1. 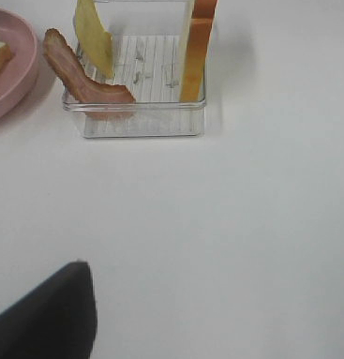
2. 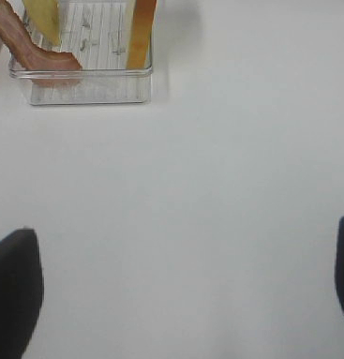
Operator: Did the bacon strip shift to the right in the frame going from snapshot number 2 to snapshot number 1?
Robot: yes
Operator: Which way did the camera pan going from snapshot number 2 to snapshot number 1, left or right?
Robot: left
